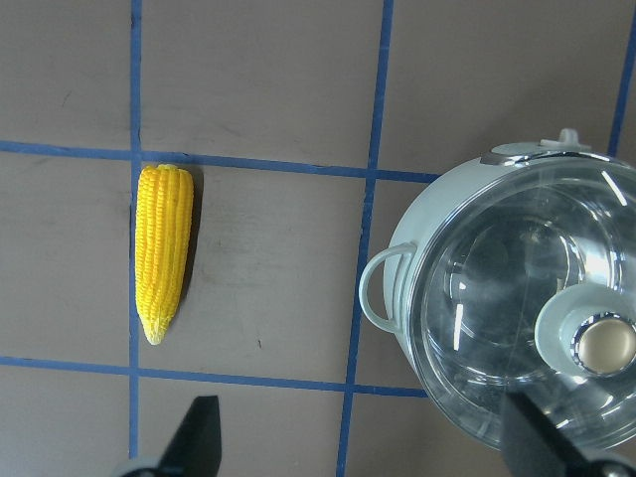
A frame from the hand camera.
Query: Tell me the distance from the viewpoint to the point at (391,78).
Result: 0.453 meters.
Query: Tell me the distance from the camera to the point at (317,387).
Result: 0.515 meters.
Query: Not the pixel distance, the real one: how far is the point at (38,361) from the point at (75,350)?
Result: 0.045 meters.
